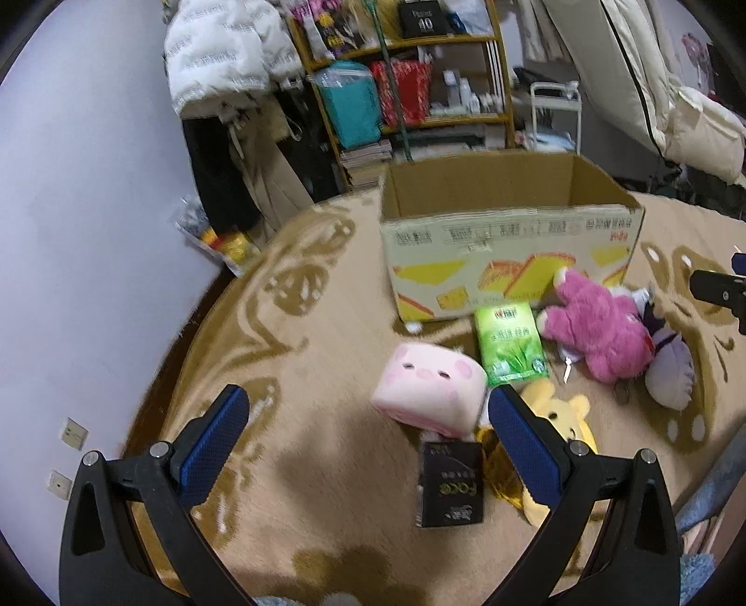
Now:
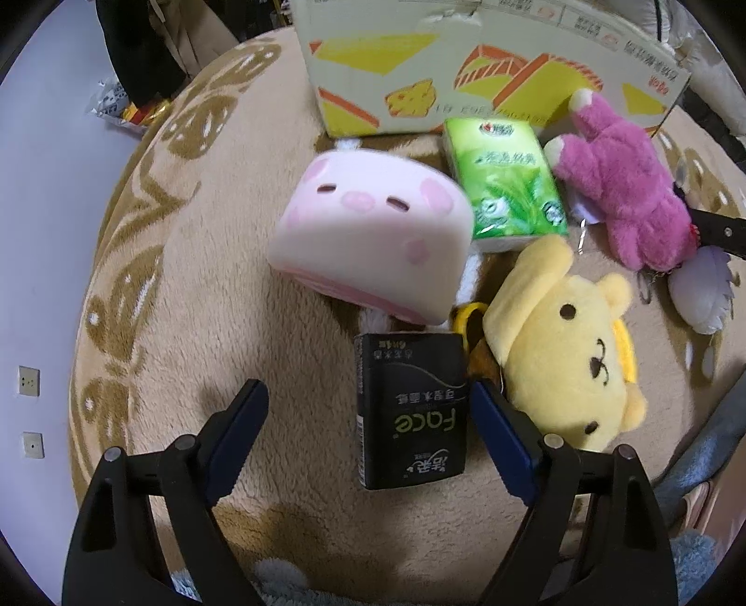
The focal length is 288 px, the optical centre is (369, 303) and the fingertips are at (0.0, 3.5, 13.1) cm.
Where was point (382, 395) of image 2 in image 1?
[433, 472]
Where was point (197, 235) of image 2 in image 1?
[309, 377]
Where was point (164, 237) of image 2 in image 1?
[276, 372]
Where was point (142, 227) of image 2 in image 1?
[254, 359]
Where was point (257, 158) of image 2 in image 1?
[351, 329]
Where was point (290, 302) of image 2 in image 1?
[378, 425]
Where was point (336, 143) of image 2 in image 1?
[406, 325]
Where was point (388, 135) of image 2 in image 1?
[439, 321]
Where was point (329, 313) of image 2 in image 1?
[402, 432]
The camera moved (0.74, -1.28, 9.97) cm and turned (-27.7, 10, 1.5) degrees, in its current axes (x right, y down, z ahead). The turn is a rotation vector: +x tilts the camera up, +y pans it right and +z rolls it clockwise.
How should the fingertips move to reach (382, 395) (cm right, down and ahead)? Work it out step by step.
In image 1: (433, 472)
Lens distortion: too large to triangulate
Depth by eye ≈ 10.3 cm
Right of the camera = (x − centre x) × depth ÷ focal length = (382 − 369) × 10.3 ÷ 288 = 0.5 cm
Down from the camera = (y − centre y) × depth ÷ focal length = (395 − 303) × 10.3 ÷ 288 = 3.3 cm
Offset = (right, down, depth) − fingertips = (0.5, 3.3, 10.3) − (0.0, 3.5, 13.1) = (0.5, -0.2, -2.8) cm
Would closing now pinch that exact spot? maybe
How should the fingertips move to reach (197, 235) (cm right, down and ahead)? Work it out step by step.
In image 1: (309, 377)
Lens distortion: too large to triangulate
Depth by eye ≈ 16.0 cm
Right of the camera ≈ -11.2 cm
Down from the camera ≈ -4.5 cm
Offset = (right, down, depth) − fingertips = (-11.2, -4.5, 16.0) − (0.0, 3.5, 13.1) = (-11.2, -8.0, 2.9) cm
Would closing now pinch that exact spot? no
